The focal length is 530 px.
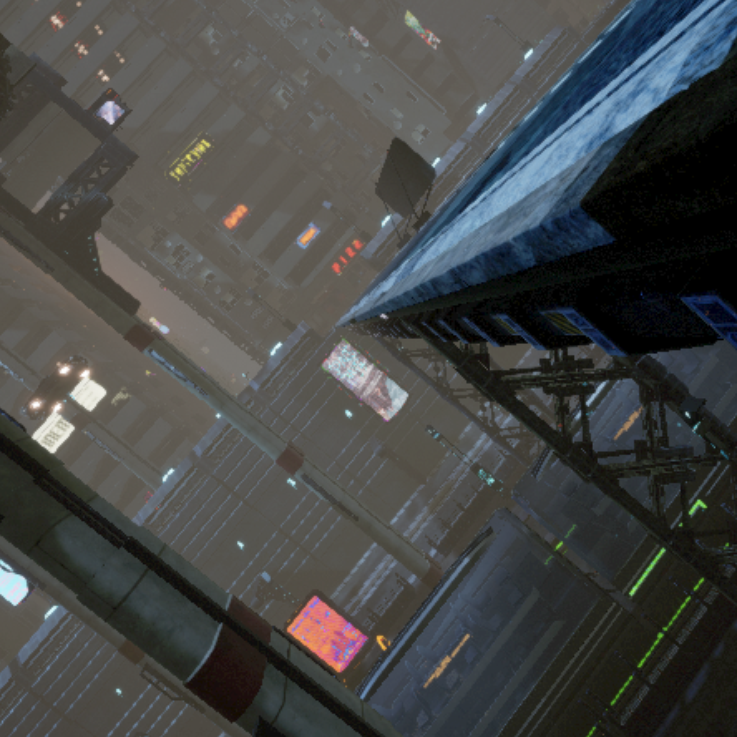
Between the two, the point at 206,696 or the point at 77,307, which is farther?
the point at 77,307

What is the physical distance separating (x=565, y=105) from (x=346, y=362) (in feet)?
114

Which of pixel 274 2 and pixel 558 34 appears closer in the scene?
pixel 558 34

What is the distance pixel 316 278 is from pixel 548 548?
3743cm

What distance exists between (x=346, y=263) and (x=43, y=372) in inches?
1140

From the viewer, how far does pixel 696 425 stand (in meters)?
11.6

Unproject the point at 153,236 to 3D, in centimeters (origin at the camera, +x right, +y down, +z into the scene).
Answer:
(-1929, -1206, 4710)

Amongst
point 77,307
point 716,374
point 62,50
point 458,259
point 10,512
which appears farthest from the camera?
point 77,307

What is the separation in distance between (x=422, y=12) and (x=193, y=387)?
4364 cm

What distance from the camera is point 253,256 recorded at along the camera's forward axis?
49271mm

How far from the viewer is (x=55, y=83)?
26.5 metres

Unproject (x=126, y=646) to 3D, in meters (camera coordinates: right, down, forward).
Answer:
(-10.77, 12.23, 25.38)

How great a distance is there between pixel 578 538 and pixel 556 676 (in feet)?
13.4

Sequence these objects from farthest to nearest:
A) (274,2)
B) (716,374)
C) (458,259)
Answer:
(274,2)
(716,374)
(458,259)

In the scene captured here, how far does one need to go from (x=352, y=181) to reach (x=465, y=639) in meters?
41.5

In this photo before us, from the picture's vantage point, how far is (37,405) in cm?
3237

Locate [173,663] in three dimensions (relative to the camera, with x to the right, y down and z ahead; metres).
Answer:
(-3.38, 5.05, 9.89)

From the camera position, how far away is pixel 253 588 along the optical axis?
3869cm

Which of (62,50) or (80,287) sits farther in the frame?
(62,50)

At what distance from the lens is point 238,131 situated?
150 ft

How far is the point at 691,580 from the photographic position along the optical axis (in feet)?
50.2

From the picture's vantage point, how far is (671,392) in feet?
38.3

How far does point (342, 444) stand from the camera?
38.7 meters
